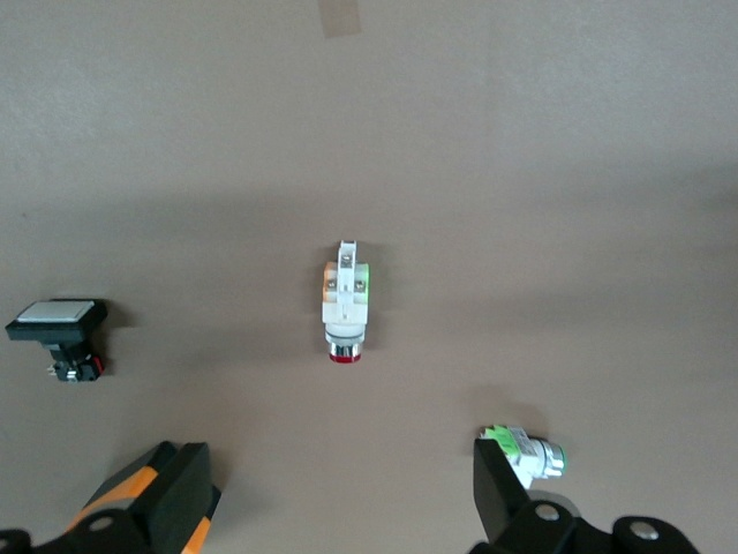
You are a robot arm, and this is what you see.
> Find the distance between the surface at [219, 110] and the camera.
11.3 inches.
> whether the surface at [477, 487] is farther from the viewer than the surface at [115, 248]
No.
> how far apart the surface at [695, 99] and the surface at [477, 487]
11.7 inches.
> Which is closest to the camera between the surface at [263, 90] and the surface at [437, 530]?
The surface at [263, 90].
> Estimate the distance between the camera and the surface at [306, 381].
13.8 inches.
